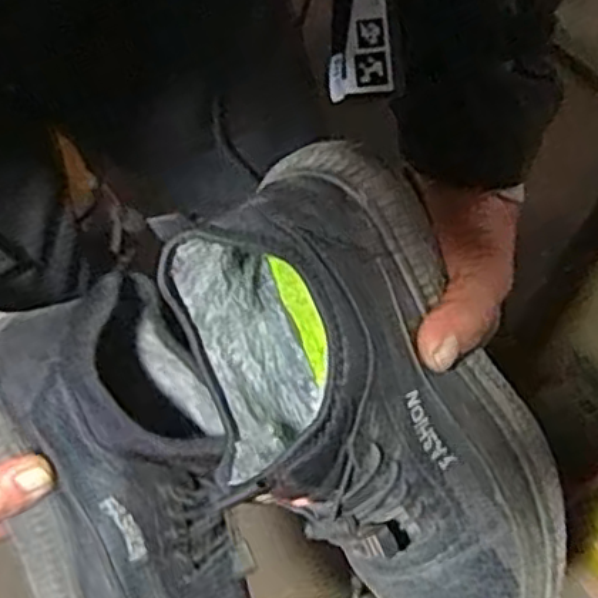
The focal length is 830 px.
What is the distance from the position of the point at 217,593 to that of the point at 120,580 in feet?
0.207

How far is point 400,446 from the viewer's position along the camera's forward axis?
13.98 inches

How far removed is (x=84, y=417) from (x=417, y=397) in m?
0.173

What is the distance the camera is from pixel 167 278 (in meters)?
0.368

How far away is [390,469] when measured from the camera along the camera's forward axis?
0.354 metres

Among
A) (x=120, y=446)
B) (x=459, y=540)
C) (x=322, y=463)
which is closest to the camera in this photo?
(x=322, y=463)

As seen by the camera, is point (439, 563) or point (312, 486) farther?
point (439, 563)

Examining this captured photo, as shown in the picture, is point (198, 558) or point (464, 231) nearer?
point (464, 231)

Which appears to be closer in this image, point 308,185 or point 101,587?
point 308,185

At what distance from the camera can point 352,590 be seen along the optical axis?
1102 mm

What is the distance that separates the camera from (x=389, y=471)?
1.165 ft

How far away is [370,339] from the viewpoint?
358 mm

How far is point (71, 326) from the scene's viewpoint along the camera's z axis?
0.435m

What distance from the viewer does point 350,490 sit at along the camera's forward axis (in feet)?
1.164

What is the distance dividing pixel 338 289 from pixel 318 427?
6.0 centimetres

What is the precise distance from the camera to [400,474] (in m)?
0.357

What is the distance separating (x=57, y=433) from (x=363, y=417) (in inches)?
7.00

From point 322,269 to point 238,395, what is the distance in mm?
76

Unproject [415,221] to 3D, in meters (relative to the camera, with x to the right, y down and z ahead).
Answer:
(0.058, -0.038, 0.414)

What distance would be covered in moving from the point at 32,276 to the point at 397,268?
414 millimetres

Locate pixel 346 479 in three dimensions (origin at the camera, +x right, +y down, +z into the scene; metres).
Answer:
(0.020, 0.076, 0.348)

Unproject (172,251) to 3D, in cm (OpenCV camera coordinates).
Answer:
(-5.3, -2.0, 35.9)

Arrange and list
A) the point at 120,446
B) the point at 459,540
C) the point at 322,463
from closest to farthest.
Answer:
the point at 322,463
the point at 459,540
the point at 120,446
